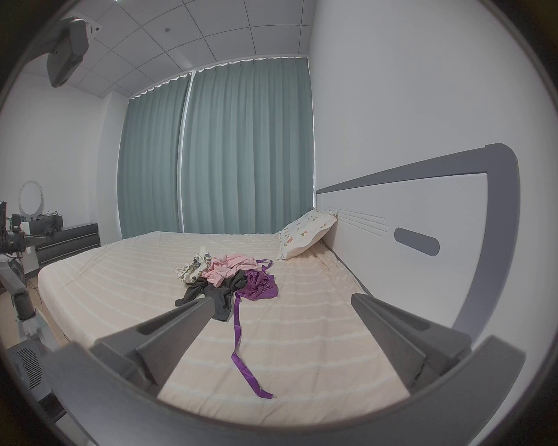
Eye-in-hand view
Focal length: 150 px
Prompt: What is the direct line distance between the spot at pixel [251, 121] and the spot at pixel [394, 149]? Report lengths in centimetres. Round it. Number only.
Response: 185

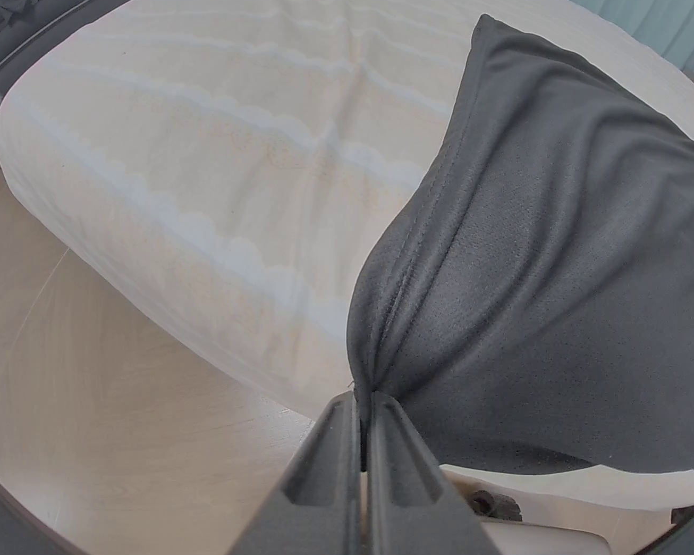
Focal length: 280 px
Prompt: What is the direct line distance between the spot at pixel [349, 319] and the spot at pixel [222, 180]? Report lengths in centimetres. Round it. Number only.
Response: 9

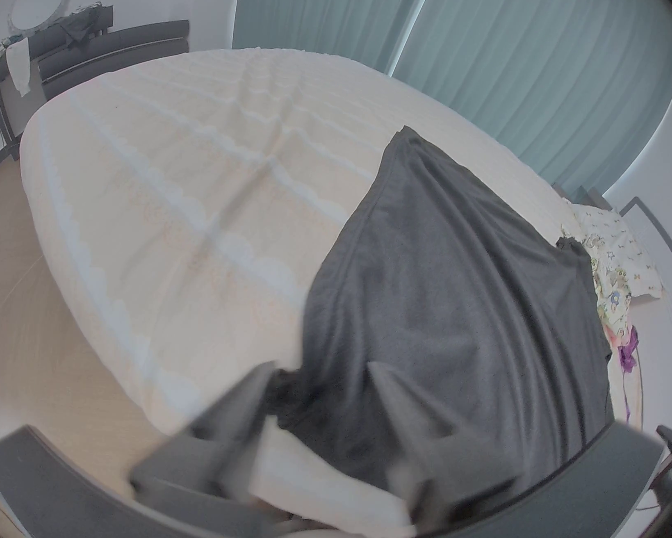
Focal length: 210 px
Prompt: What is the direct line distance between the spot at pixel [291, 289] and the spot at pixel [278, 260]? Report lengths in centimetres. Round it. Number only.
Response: 2

